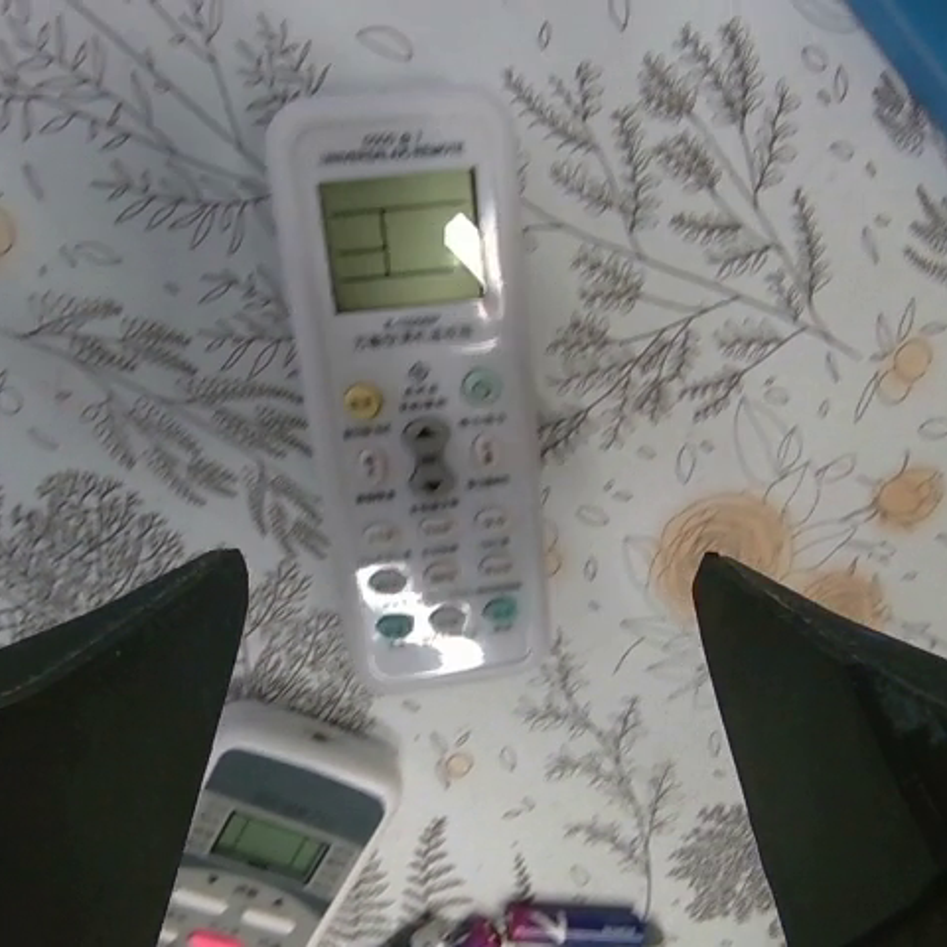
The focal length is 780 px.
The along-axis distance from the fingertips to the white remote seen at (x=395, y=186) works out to 2.3 in.
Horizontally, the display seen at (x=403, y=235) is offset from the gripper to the left.
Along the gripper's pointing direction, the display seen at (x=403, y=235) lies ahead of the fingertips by 2.1 in.
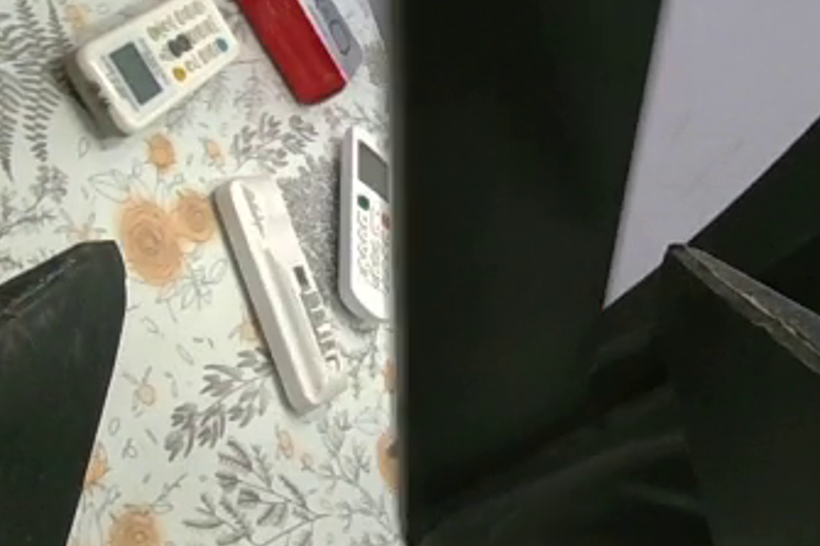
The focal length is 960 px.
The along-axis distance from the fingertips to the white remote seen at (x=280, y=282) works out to 7.9 in.
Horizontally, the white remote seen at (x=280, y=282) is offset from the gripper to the left.
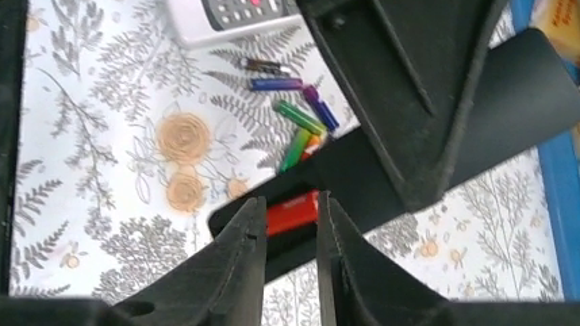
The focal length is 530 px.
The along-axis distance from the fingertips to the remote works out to 10.8 in.
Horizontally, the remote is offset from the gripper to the left.
